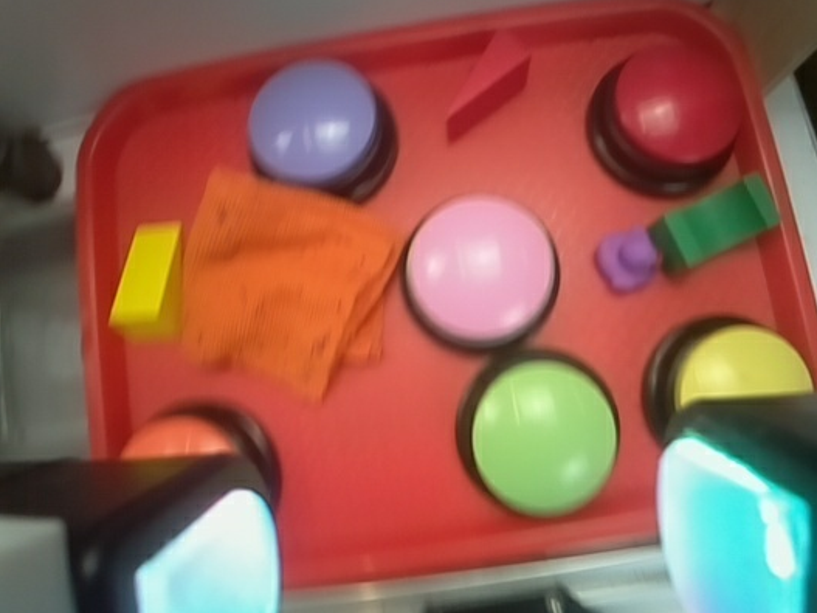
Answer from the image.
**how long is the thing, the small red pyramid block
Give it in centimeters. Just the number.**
5.7

